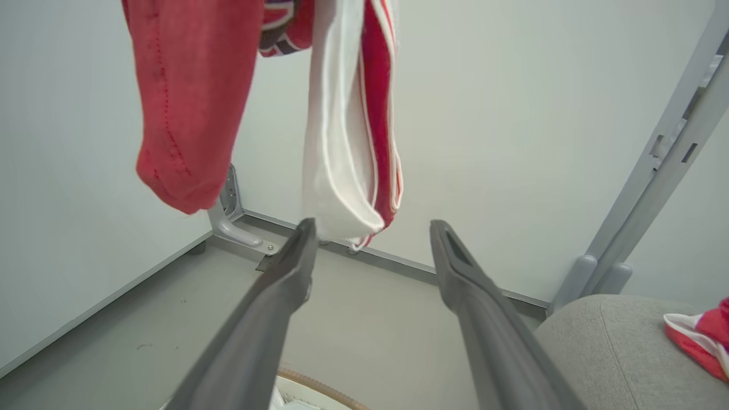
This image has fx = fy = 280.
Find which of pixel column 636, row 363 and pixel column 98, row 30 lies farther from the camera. pixel column 98, row 30
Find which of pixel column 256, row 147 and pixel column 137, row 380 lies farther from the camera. pixel column 256, row 147
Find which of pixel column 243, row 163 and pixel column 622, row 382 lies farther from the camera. pixel column 243, row 163
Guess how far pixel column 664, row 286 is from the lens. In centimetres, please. 57.6 cm
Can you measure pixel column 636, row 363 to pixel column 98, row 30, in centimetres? 93.3 cm
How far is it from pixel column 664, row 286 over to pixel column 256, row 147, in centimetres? 107.9 cm
